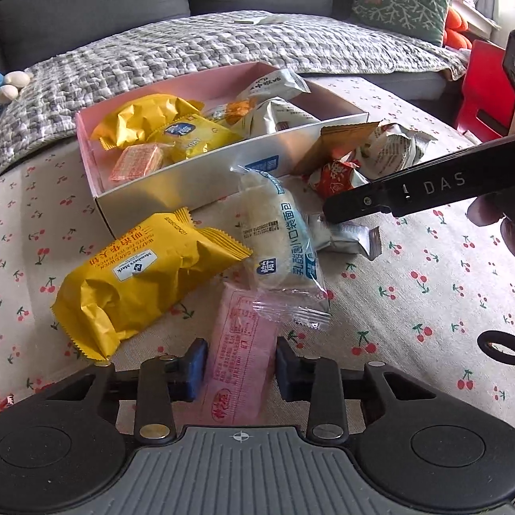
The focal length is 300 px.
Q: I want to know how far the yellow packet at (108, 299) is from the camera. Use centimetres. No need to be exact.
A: Somewhere near 15 cm.
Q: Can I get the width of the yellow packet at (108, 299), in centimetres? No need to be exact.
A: The yellow packet at (108, 299): about 5 cm.
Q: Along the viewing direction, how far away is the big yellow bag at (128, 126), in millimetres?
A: 250 mm or so.
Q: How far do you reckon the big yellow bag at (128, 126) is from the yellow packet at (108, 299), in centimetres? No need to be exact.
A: About 20 cm apart.
